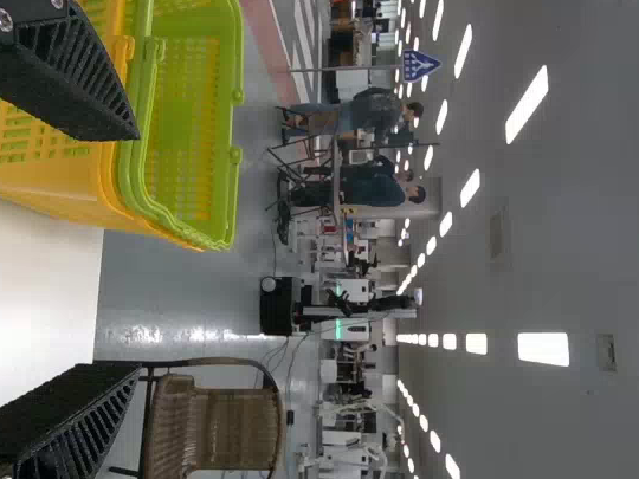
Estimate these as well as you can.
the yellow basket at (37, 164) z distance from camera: 0.39 metres
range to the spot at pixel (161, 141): 0.63 metres
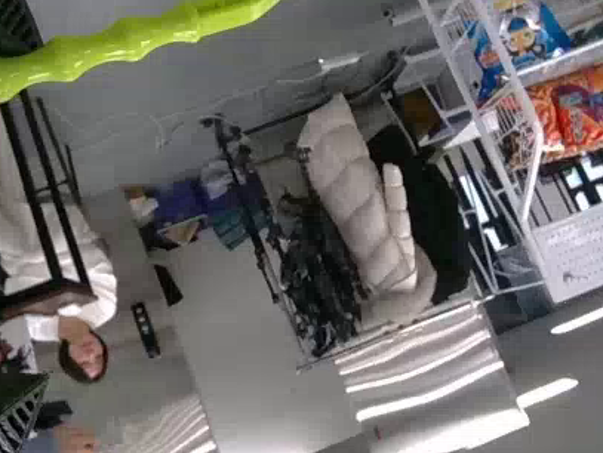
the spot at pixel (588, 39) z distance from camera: 1.87 metres
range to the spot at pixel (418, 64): 3.69 metres
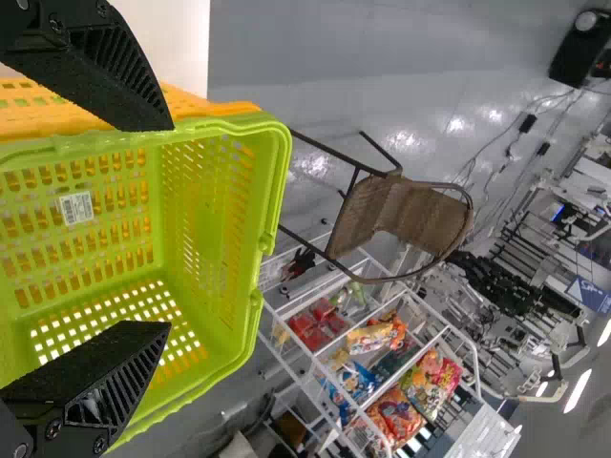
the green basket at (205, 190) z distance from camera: 0.40 metres
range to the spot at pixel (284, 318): 1.82 metres
